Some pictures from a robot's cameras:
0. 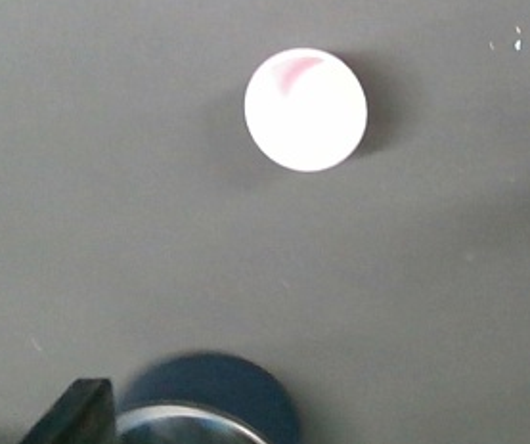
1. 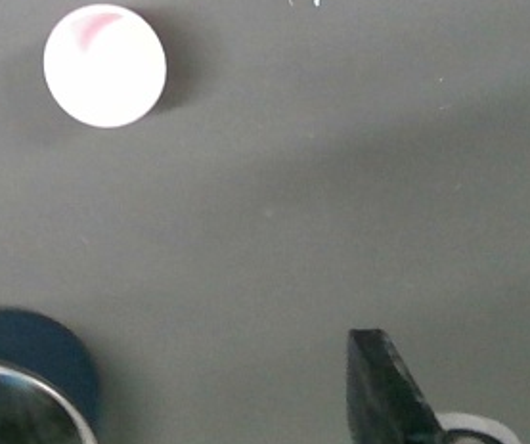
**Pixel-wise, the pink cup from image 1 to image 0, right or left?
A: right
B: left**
A: right

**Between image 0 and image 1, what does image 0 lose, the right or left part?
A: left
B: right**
B: right

